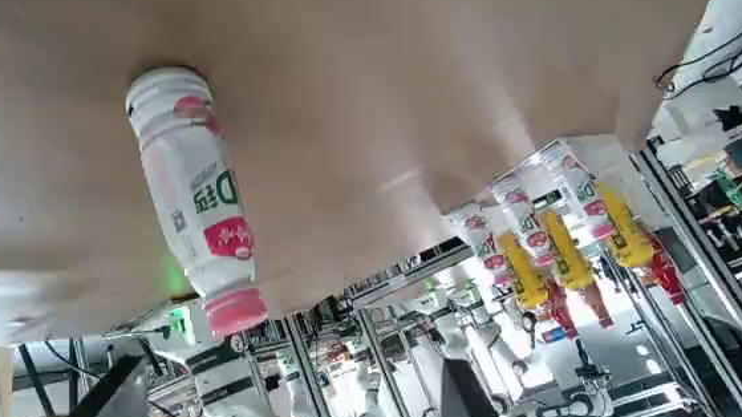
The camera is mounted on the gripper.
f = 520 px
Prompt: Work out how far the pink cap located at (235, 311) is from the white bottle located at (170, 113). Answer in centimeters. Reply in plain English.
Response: My estimate is 15.0 centimetres.

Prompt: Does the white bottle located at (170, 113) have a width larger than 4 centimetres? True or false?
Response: true

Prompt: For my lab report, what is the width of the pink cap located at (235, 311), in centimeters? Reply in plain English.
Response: Roughly 3.9 centimetres.

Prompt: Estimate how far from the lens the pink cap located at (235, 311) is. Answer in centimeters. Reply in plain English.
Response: It's roughly 34.3 centimetres from the lens.

